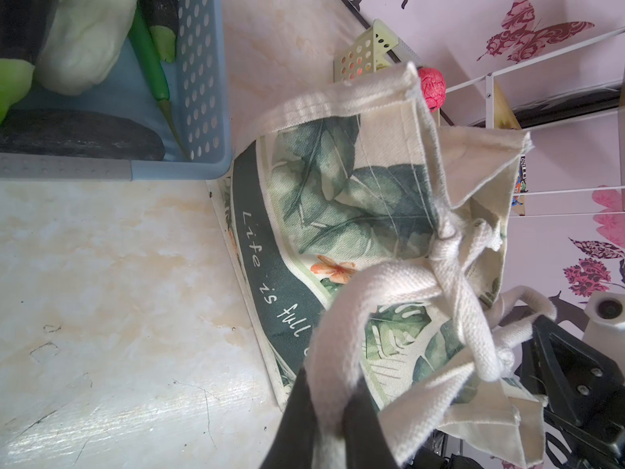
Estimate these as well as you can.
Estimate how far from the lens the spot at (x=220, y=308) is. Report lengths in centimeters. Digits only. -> 28.8
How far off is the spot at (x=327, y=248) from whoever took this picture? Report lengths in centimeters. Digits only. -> 17.4
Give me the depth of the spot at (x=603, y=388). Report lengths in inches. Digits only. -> 8.7
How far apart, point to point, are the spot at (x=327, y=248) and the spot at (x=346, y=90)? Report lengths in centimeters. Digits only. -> 9.1
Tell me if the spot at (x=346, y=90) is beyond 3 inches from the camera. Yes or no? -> Yes.
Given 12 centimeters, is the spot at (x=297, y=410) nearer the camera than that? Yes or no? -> Yes.
